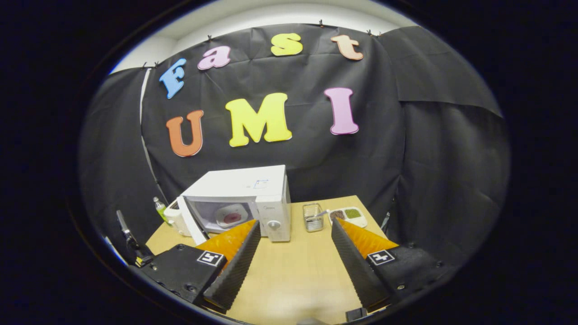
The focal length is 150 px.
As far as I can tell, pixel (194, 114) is 26.4 inches from the camera.
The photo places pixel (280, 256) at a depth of 16.8 inches.
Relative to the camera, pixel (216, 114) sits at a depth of 28.0 inches.
